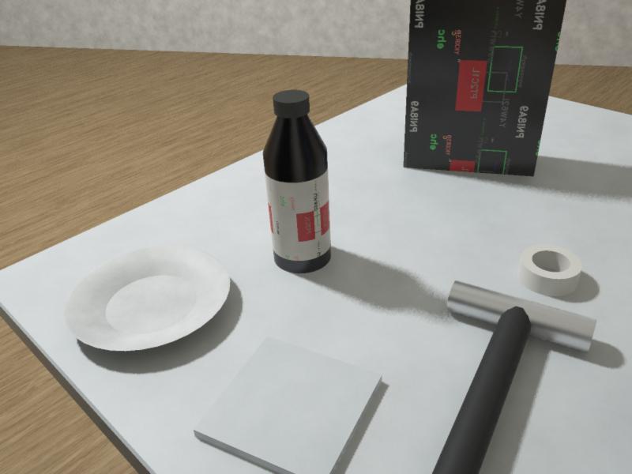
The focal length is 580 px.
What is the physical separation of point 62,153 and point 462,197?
2305 millimetres

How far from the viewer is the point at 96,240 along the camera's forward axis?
0.608m

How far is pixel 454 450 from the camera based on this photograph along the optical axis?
35.3 centimetres

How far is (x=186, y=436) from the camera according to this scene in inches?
15.76

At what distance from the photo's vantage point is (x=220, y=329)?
1.601ft

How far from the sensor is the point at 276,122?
1.588 feet

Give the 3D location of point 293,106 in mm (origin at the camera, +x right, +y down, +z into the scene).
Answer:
(-18, -105, 467)

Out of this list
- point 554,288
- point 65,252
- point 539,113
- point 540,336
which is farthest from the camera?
point 539,113

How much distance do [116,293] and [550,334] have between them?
37.1 cm

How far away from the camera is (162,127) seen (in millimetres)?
2729

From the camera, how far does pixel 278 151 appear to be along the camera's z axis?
0.484 metres

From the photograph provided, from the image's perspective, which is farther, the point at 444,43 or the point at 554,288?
the point at 444,43

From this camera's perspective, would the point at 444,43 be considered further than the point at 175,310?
Yes

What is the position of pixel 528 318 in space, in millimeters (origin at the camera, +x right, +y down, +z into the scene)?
(164, 63, 449)

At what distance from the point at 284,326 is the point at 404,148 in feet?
1.008

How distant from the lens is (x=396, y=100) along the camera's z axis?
89.3 centimetres

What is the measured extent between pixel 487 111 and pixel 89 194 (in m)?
1.898

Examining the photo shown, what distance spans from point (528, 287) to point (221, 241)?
29.9 centimetres

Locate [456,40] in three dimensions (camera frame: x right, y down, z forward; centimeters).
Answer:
(14.8, -20.7, 61.3)

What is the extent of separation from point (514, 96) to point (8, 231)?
1.912m

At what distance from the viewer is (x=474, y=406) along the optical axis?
0.379 meters

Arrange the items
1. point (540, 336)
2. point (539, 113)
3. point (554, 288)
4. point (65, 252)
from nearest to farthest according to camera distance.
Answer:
point (540, 336) → point (554, 288) → point (65, 252) → point (539, 113)

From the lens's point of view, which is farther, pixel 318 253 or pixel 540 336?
pixel 318 253
